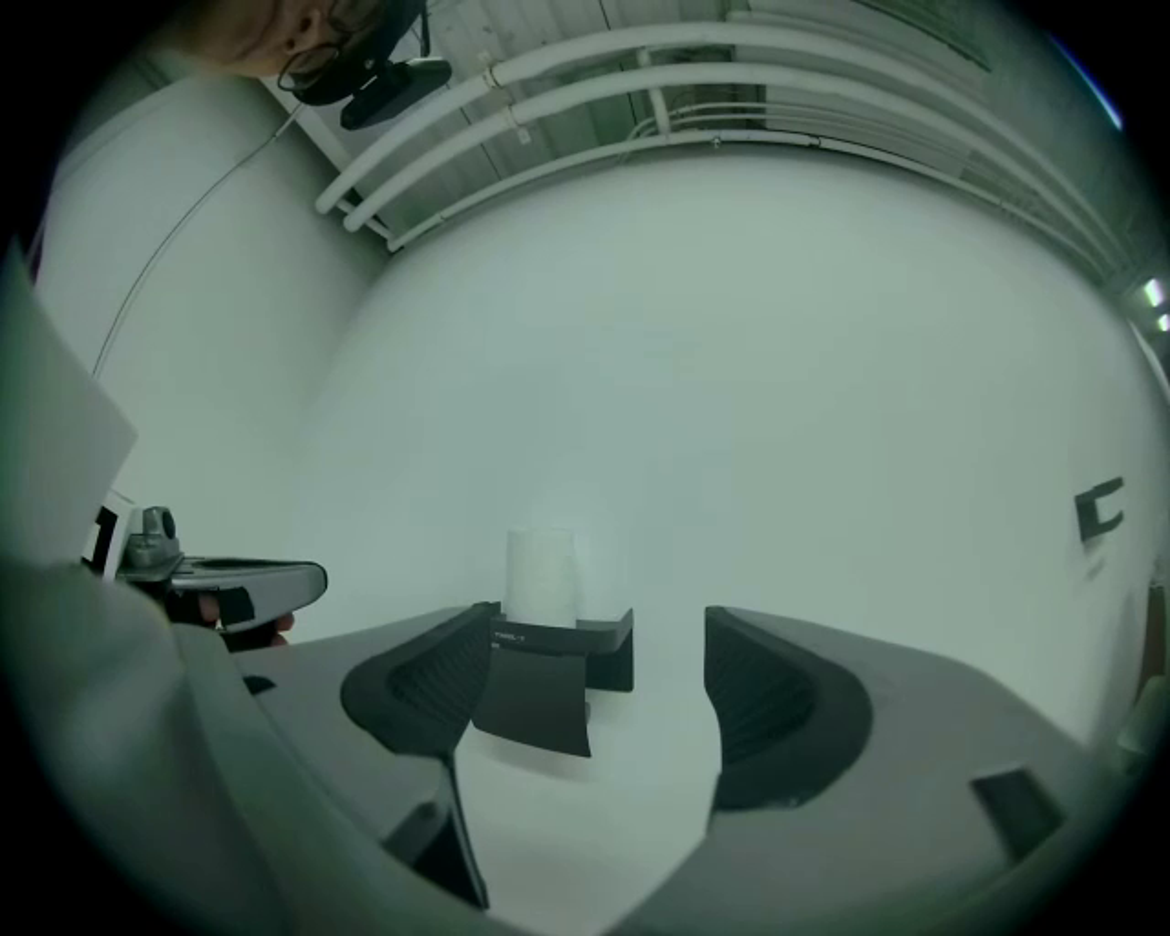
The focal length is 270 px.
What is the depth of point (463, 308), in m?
0.630
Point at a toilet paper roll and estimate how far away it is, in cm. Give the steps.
Location: (542, 563)
Edge pixels: (507, 577), (574, 577)
Size in pixels = 574 - 507 = 67 px
Actual size: about 6.9 cm
Distance from the camera = focal length * actual size / size in pixels = 270 * 6.9 / 67 = 27.8 cm
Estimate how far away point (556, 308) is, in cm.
51.0
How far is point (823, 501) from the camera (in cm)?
27.0
